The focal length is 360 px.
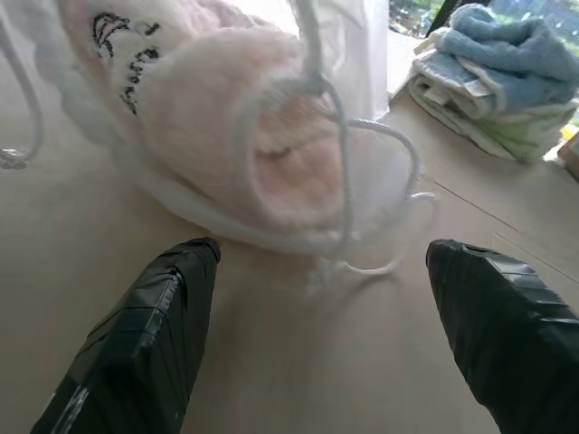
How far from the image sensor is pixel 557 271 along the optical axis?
0.213 m

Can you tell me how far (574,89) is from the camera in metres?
0.327

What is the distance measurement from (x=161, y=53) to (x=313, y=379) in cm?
11.8

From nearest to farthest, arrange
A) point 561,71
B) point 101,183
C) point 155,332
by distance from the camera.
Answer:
point 155,332 < point 101,183 < point 561,71

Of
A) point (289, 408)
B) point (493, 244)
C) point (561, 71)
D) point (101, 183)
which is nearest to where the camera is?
point (289, 408)

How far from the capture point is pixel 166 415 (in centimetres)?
6.2

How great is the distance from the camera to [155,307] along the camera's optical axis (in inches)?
2.48

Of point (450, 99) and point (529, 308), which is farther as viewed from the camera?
point (450, 99)

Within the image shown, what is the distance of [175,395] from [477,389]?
61 mm

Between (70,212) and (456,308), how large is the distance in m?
0.133

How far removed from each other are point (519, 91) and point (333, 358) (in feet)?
0.990

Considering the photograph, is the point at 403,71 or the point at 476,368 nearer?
the point at 476,368

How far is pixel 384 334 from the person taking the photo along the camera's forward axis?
136mm

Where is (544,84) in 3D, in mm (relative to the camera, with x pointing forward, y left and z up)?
(311, -229, 118)

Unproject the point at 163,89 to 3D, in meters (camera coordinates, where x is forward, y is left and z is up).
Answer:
(0.114, 0.039, 0.041)

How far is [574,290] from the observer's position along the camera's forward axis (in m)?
0.204

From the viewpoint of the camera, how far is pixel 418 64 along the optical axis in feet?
1.151

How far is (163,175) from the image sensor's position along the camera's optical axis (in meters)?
0.126

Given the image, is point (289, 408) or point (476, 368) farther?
point (289, 408)

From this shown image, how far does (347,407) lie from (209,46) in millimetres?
123

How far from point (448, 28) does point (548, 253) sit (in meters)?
0.252

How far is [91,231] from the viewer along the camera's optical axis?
129 mm

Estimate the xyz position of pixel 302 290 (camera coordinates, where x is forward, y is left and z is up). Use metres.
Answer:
(0.138, -0.007, -0.029)
